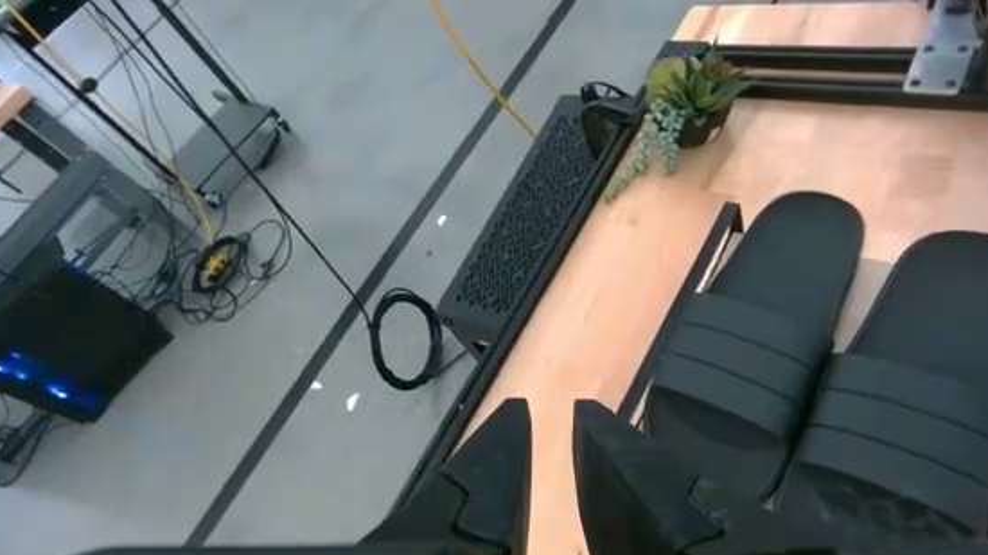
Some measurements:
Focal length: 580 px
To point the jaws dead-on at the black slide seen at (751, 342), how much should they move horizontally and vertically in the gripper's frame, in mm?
right by 136 millimeters, down by 69 millimeters
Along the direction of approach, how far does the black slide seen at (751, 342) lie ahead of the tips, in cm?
22.2 centimeters
